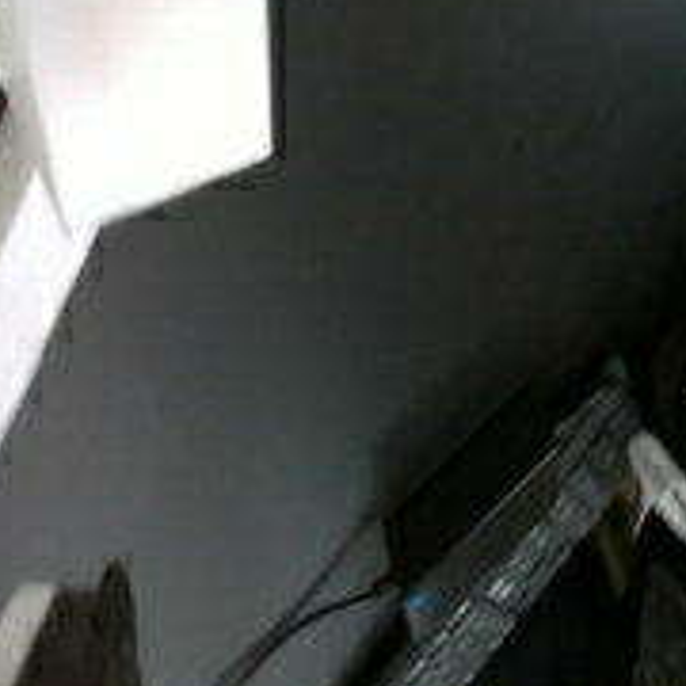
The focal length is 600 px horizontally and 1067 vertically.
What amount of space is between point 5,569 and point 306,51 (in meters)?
0.18

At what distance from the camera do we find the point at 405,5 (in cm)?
22.5

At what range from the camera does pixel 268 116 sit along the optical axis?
0.344 feet

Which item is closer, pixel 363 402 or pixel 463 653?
pixel 363 402

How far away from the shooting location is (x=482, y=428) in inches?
15.64

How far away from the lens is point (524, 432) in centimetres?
39.1

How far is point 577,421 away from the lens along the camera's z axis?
41.5 cm

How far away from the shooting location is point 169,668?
1.174 ft

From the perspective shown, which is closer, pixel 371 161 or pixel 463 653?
pixel 371 161

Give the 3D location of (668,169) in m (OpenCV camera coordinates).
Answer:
(0.196, -0.059, 0.359)

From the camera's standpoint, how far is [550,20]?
0.861 feet

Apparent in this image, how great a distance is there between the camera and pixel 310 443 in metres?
0.32

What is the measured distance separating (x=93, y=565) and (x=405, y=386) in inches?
6.54

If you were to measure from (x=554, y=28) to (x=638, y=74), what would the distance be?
7.0cm

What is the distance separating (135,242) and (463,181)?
14.8 cm

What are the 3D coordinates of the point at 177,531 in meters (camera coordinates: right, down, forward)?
(-0.083, 0.053, 0.304)

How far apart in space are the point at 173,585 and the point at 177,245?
13.5 cm

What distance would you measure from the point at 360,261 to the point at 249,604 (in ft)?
0.51

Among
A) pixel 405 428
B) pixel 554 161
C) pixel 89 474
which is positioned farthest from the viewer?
pixel 405 428

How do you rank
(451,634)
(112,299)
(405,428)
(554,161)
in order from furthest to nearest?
(451,634) > (405,428) > (554,161) > (112,299)

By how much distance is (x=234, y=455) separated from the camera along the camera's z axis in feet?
0.97

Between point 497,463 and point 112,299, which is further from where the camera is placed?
point 497,463

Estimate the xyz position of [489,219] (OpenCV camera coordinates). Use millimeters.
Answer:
(75, -36, 305)
